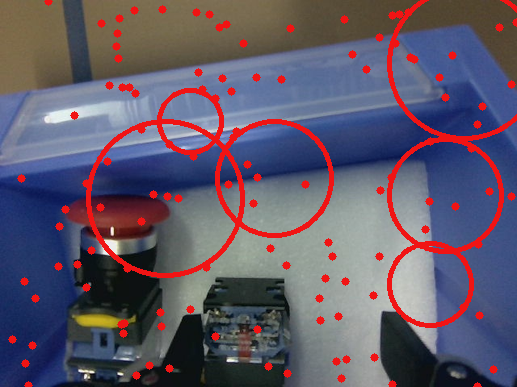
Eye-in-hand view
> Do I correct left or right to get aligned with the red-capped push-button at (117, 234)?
I'm going with left.
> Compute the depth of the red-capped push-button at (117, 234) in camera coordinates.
It's about 14.7 cm away.
